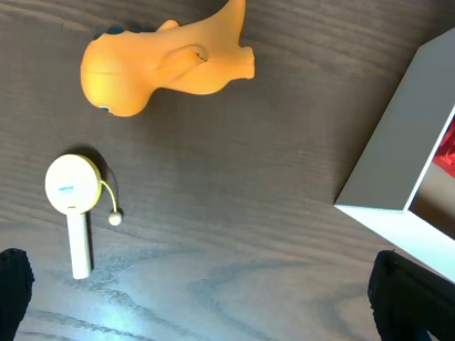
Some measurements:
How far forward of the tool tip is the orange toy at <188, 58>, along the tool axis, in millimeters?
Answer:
188 mm from the fingertips.
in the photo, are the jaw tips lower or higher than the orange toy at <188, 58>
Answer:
In the photo, the jaw tips appear lower than the orange toy at <188, 58>.
